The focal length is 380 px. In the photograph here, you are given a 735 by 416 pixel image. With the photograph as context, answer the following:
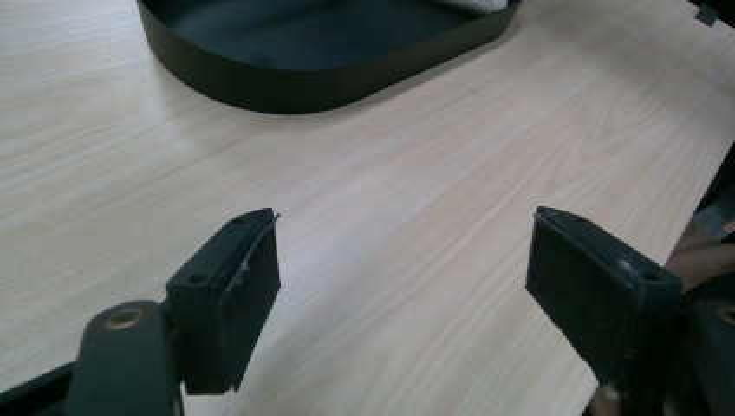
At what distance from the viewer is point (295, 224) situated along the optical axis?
6.62 inches

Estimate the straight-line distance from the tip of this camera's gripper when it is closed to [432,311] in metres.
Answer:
0.063

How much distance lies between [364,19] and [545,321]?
0.221m

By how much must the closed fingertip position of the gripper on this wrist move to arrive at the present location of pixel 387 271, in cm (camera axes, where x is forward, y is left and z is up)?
(5.3, 0.1, -2.0)

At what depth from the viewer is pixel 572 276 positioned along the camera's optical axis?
83 millimetres

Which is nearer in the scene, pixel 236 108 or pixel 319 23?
pixel 236 108

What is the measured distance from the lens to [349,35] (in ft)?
0.817

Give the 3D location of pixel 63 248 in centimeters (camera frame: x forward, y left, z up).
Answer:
(14.1, 11.5, -1.5)

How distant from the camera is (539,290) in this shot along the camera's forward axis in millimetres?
97

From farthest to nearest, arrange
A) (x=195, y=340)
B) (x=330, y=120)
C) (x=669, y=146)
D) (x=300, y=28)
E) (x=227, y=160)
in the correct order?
(x=669, y=146) > (x=300, y=28) > (x=330, y=120) > (x=227, y=160) > (x=195, y=340)

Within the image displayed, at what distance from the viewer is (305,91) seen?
0.621 ft

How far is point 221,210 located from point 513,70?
0.228 m

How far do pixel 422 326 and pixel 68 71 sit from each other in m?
0.207

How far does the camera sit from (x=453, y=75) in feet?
0.832

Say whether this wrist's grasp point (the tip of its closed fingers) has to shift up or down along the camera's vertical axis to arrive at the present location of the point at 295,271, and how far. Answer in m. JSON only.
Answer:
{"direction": "down", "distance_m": 0.019}

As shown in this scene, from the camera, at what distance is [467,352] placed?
15.5 centimetres

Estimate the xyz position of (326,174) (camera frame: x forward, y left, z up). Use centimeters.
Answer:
(18.6, 2.0, 1.7)

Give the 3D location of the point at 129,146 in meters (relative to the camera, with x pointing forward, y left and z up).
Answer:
(0.169, 0.108, 0.028)

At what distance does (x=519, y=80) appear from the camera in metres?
0.269

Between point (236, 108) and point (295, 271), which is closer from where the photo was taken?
point (295, 271)

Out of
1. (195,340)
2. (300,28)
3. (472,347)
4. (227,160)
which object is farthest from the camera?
(300,28)

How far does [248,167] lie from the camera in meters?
0.178

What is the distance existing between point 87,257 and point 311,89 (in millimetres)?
121

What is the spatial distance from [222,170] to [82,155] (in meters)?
0.058

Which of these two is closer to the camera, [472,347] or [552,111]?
[472,347]

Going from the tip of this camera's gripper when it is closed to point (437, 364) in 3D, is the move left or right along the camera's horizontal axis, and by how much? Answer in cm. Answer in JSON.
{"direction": "right", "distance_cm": 1.8}
